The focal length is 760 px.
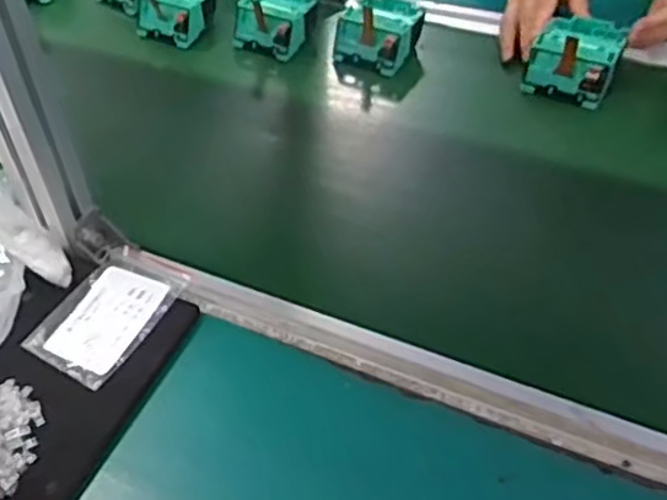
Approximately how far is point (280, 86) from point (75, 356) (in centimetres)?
34.7

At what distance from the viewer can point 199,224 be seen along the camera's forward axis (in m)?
0.672

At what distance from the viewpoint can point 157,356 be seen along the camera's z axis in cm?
53.9

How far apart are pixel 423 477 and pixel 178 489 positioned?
0.506 feet

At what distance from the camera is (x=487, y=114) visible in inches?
29.76

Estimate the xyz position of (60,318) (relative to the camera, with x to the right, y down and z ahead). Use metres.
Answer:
(-0.210, 0.053, 0.565)

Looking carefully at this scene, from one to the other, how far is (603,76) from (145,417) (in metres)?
0.504

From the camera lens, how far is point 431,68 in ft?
2.578

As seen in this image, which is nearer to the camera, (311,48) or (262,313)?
(262,313)

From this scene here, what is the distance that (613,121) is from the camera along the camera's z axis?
71.8cm

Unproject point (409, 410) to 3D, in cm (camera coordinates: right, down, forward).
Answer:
(4.9, 10.7, 51.1)

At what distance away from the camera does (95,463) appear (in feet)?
1.593

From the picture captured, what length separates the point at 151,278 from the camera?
1.914 ft

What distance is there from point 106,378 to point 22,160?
170 mm

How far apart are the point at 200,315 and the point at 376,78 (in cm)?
34.8

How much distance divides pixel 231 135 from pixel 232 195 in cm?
7.3

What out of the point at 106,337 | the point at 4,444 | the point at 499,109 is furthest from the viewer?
the point at 499,109

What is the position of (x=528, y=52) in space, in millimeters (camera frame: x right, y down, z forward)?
(181, -186, 758)

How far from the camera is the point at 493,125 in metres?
0.751

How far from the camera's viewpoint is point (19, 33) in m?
0.483

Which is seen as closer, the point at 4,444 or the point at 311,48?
the point at 4,444

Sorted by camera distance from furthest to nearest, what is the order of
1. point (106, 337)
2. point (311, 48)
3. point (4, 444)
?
1. point (311, 48)
2. point (106, 337)
3. point (4, 444)

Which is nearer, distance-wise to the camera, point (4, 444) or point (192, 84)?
point (4, 444)
